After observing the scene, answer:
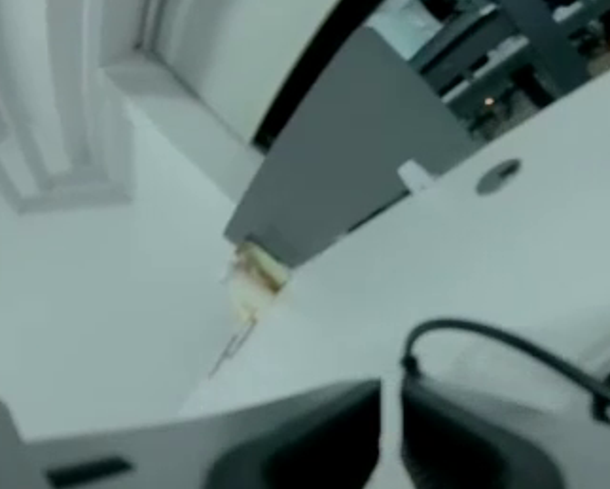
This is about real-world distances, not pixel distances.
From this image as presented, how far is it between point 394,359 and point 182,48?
117.0 centimetres

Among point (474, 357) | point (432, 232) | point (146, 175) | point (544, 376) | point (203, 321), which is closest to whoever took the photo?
point (544, 376)

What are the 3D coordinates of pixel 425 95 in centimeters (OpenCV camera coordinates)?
(16.0, -21.5, 34.9)

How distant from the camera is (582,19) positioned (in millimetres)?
508

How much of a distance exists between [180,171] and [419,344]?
1.062m

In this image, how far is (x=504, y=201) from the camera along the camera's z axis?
237mm

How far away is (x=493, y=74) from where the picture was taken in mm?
779

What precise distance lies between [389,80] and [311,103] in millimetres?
146

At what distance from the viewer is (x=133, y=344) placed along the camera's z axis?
132.8cm

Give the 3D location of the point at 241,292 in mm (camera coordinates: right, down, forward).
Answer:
(-189, 140, 856)

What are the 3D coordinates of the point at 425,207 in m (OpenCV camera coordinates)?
(0.181, -0.058, 0.403)

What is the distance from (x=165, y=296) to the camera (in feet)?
4.846

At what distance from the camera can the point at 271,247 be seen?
2.907 ft

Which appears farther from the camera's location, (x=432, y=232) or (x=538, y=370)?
(x=432, y=232)

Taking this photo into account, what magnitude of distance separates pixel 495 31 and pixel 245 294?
945mm

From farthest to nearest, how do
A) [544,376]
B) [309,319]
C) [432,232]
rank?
[309,319]
[432,232]
[544,376]

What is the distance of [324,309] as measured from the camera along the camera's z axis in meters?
0.455

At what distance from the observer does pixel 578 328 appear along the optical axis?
102 millimetres

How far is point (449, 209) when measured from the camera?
328 mm

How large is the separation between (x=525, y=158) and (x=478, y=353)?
0.243 m

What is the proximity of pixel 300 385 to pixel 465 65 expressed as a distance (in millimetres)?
743

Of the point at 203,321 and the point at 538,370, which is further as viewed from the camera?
the point at 203,321

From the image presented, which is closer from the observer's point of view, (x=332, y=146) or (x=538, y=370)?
(x=538, y=370)
